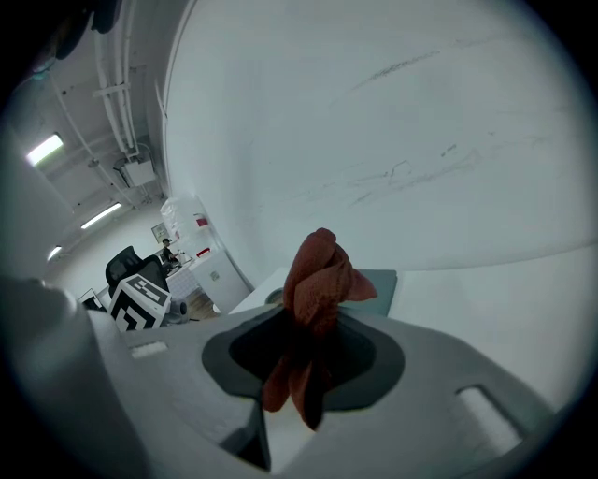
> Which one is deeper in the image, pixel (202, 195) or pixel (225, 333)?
Pixel (202, 195)
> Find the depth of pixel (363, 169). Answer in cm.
20.3 cm
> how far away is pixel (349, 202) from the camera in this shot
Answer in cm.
24.6 cm
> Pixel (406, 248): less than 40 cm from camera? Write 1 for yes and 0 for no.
1
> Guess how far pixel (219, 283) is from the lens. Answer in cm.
93.5 cm
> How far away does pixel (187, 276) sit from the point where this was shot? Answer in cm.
203.8 cm
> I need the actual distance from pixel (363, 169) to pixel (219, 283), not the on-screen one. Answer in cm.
111.4 cm
